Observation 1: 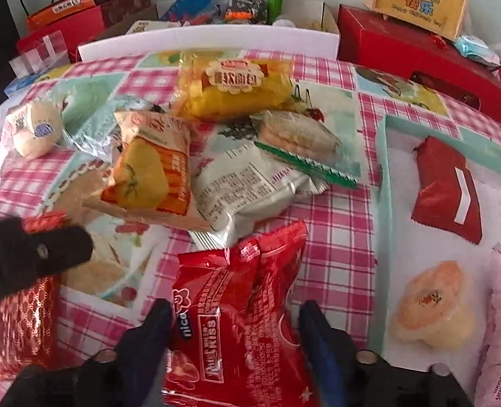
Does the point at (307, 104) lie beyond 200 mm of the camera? Yes
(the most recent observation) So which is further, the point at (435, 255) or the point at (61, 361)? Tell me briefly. That would be the point at (435, 255).
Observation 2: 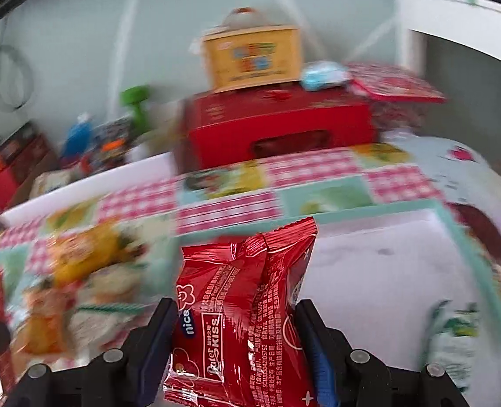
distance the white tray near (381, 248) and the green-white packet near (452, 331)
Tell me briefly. Approximately 119 mm.
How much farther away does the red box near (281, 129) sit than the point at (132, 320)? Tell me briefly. By about 230 mm.
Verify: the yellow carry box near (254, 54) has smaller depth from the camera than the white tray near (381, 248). No
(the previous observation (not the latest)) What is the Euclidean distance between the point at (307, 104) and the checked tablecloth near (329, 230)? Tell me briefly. Roughly 131 mm.
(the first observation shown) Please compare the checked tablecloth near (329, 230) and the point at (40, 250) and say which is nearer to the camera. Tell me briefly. The closer one is the point at (40, 250).
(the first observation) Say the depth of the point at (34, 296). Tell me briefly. Maybe 117 mm.
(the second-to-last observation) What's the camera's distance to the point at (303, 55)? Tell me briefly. The depth is 289 mm.
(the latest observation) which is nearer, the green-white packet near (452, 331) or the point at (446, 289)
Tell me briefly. Going with the green-white packet near (452, 331).
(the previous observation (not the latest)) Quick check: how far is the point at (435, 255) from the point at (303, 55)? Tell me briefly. They're about 261 mm apart.
